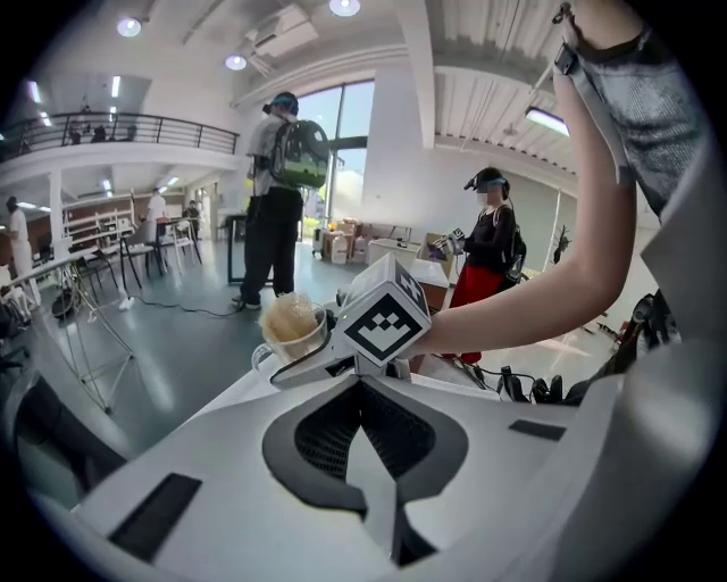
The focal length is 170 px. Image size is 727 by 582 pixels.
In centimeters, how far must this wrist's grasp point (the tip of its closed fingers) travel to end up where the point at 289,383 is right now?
12.3

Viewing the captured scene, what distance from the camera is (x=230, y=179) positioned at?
14.451ft

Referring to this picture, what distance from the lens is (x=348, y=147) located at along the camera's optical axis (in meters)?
3.46

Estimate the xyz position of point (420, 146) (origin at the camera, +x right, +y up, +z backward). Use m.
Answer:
(1.183, 2.779, -2.716)

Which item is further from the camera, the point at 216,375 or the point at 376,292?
the point at 216,375

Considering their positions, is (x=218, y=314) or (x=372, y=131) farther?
(x=372, y=131)

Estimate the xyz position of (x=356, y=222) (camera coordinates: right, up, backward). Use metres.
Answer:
(-0.092, 1.348, -3.425)

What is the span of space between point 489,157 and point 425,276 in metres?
3.47

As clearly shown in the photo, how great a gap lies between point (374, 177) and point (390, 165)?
0.42 m

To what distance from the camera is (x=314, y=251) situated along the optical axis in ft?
11.05

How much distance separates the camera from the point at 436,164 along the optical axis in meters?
2.75

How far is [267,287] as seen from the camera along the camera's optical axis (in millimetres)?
1736

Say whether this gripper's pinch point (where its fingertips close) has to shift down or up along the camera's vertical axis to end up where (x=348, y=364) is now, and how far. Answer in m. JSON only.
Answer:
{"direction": "down", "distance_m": 0.030}

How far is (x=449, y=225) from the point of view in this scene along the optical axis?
3014 mm

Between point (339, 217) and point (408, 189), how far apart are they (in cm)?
179.5

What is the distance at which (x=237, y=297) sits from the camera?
1.32 metres

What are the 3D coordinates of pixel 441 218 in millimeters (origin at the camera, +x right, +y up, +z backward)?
(1564, 1331, -3030)

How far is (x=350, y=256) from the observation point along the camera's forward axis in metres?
3.29

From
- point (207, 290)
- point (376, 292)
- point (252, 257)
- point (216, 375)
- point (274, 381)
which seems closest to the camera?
point (376, 292)

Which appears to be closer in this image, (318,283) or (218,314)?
(218,314)

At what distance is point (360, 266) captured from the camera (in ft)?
9.90

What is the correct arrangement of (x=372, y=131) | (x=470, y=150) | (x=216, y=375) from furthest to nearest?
(x=372, y=131)
(x=470, y=150)
(x=216, y=375)

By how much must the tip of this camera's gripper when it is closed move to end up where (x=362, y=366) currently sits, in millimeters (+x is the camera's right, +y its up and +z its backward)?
(-6, -28, -57)

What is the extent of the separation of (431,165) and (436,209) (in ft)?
2.94

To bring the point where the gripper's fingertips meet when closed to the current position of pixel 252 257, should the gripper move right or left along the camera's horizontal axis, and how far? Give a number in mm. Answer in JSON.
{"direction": "left", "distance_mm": 781}

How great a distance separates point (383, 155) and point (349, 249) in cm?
212.7

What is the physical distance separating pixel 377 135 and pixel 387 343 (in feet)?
13.98
